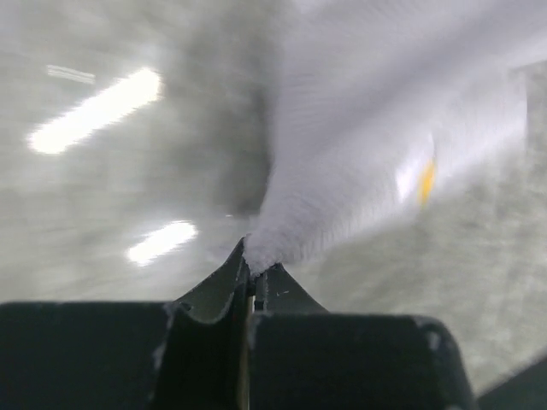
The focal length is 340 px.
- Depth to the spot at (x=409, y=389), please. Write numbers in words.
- One inch.
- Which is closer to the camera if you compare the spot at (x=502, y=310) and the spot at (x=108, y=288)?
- The spot at (x=108, y=288).
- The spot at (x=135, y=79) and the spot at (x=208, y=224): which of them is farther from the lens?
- The spot at (x=208, y=224).
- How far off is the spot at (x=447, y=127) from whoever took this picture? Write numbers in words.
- Nine inches.
